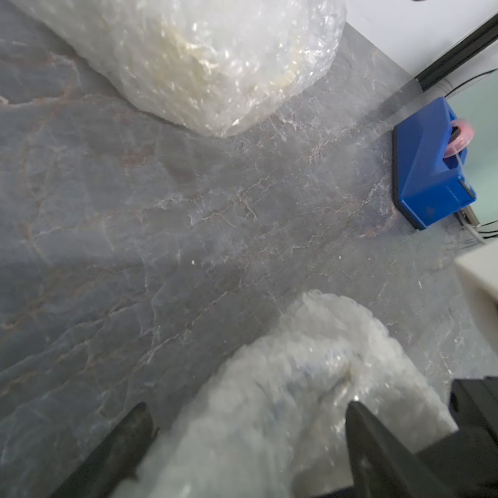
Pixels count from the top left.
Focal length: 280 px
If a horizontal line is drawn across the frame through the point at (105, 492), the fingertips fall above it.
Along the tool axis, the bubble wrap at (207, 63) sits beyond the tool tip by 0.061 m.
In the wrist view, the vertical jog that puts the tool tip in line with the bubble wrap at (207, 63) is 0.100 m up.
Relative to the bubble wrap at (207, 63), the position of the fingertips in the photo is lower.
